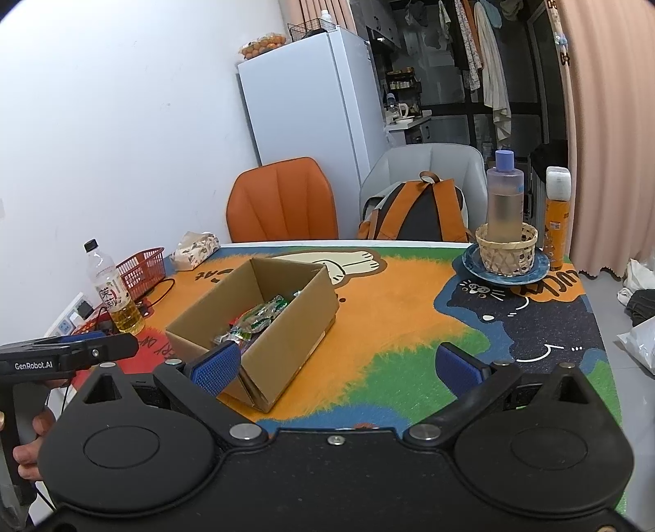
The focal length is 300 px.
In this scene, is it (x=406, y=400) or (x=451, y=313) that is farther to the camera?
(x=451, y=313)

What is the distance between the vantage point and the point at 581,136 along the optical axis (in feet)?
3.458

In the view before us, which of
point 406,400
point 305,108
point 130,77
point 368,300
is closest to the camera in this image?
point 406,400

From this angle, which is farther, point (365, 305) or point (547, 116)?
point (547, 116)

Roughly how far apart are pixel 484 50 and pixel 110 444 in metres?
2.763

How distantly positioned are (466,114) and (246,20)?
2443 mm

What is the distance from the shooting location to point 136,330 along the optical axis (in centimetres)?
55.9

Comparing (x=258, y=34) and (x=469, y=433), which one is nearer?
(x=469, y=433)

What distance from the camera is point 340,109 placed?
3.742 feet

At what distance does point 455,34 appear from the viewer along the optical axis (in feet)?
5.859

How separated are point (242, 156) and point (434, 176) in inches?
35.47

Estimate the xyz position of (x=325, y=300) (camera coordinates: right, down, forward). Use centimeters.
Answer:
(-1.4, 4.2, 43.4)

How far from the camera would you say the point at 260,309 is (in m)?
0.477

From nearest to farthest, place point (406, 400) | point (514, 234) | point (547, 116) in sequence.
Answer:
point (406, 400) → point (514, 234) → point (547, 116)

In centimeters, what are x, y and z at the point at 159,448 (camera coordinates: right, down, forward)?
(-3.4, 3.5, 4.5)

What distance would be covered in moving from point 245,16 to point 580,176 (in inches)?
77.38

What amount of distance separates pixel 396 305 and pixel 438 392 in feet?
0.622

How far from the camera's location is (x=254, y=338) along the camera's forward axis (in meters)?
0.396

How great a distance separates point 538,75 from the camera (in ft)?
6.805

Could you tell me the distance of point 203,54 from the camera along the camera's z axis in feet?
3.304

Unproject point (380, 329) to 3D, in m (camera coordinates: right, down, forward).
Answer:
(0.066, 0.088, 0.446)

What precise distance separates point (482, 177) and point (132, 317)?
0.994 meters

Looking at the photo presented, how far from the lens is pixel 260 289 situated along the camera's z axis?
533 millimetres
